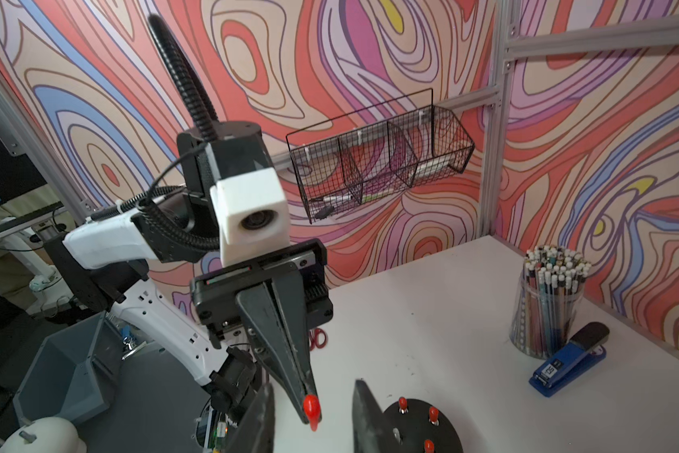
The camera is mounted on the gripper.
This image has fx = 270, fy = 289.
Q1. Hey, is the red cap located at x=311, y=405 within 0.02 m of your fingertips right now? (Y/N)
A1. N.

